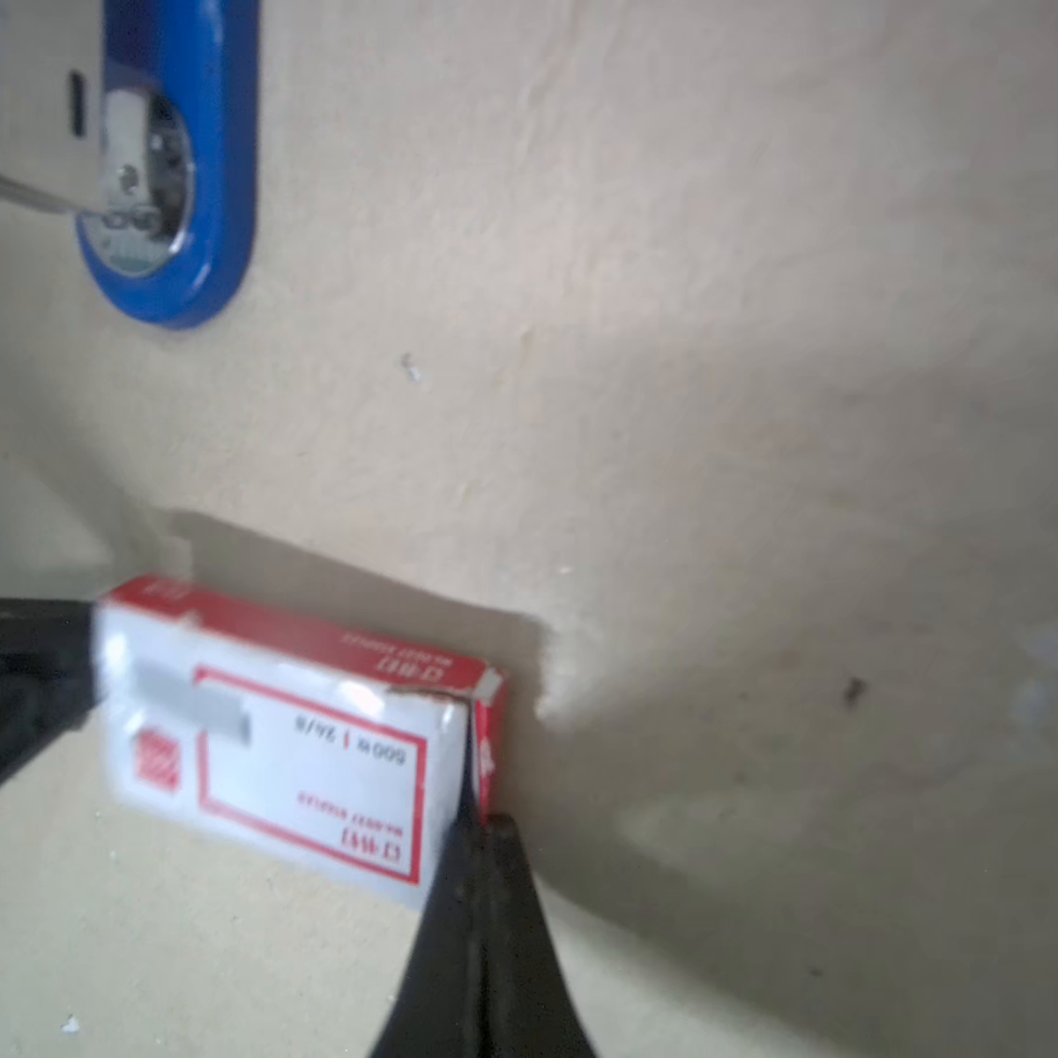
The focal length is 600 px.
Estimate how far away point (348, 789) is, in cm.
9.5
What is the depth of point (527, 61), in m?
0.081
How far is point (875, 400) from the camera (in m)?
0.072
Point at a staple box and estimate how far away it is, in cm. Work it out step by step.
Location: (286, 761)
Edges: (254, 847), (313, 621)
Apparent size = √((313 − 254)² + (847 − 621)²) = 234 px
Real size ≈ 3.9 cm
Distance from the camera = focal length × real size / apparent size = 600 × 3.9 / 234 = 10.0 cm
